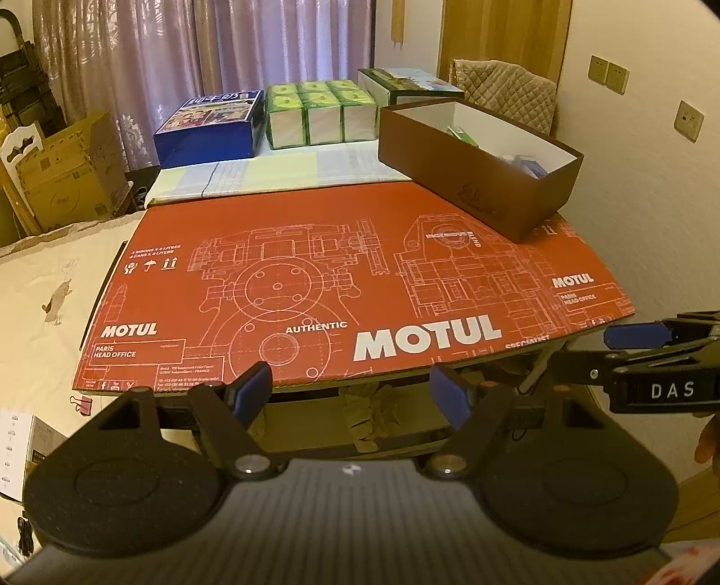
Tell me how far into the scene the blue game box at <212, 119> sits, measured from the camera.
about 24.0 in

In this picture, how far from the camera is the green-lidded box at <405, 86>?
about 27.1 in

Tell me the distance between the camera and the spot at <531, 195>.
about 16.3 in

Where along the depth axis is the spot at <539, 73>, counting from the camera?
about 34.0 in

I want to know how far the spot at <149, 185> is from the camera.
about 56.8 in

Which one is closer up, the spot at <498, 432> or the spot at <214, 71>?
the spot at <498, 432>

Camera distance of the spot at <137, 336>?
about 13.5 in

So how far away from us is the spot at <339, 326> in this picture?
about 14.5 in

